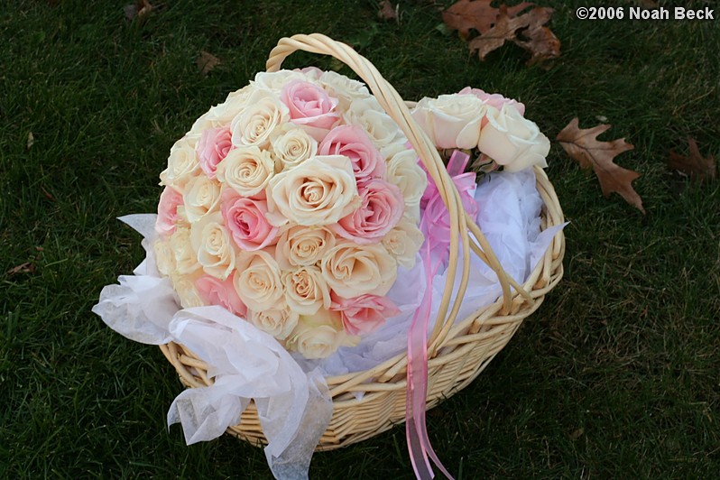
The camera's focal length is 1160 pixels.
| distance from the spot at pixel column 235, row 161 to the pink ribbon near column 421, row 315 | 22.7 cm |
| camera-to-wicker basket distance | 107.0 cm |
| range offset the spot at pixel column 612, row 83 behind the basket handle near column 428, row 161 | 58.6 cm |
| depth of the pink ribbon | 109.5 cm |
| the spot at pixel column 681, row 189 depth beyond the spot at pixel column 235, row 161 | 45.5 cm |
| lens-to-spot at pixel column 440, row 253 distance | 116.3 cm |
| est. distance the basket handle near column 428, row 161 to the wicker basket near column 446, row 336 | 16.5 cm |
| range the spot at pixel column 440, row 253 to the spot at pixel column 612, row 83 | 57.7 cm |
